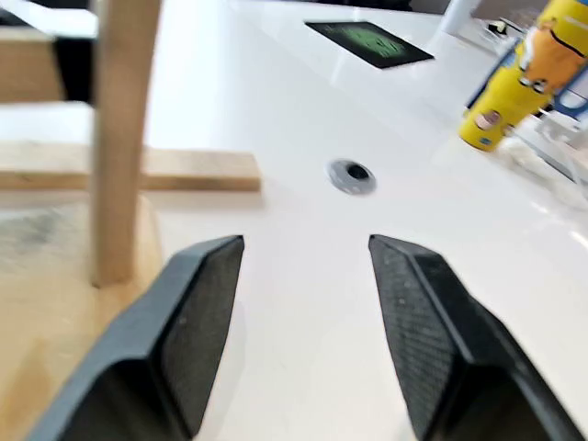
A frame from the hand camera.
<question>depth of the spot at pixel [325, 39]
[millimeters] A rough figure will do.</question>
<answer>557</answer>
<question>From the camera, how far is the spot at pixel [430, 298], in millimeters? A rough figure will do.</question>
<answer>61</answer>
<question>I'd like the distance from the camera to the spot at pixel [555, 175]. [millimeters] A rough figure will do.</question>
<answer>443</answer>
